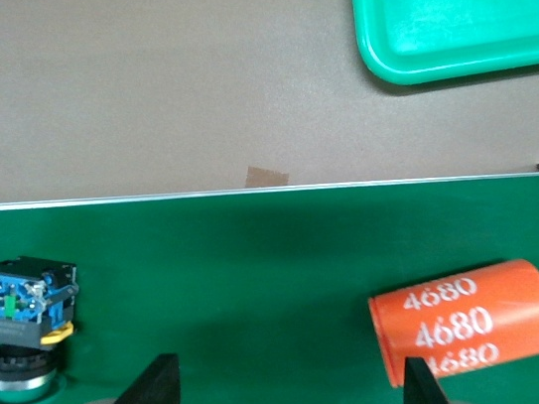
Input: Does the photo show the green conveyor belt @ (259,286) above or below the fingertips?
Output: above
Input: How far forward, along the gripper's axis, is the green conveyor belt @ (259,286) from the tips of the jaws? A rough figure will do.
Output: roughly 5cm
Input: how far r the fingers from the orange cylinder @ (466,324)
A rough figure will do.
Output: roughly 8cm
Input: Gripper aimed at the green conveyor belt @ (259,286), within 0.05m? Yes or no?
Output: yes
